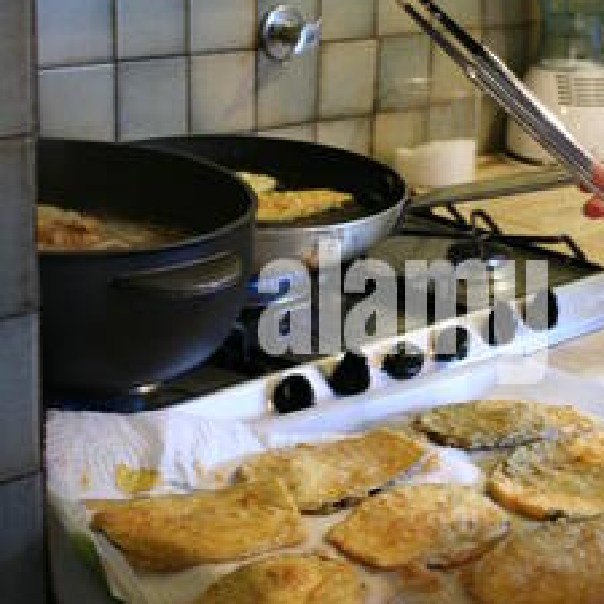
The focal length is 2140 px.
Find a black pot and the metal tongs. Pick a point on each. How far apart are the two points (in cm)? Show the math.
Black pot: at (140, 285), depth ~ 171.4 cm
Metal tongs: at (516, 100), depth ~ 183.1 cm
Gap in the image plane ~ 34.8 cm
Depth gap = 183.1 - 171.4 = 11.7 cm
Straight-line distance = sqrt(gap in the image plane**2 + depth gap**2) = sqrt(34.8**2 + 11.7**2) = 36.7 cm
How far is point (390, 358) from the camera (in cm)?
197.8
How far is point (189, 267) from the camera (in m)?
1.73
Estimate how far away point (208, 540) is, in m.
1.70
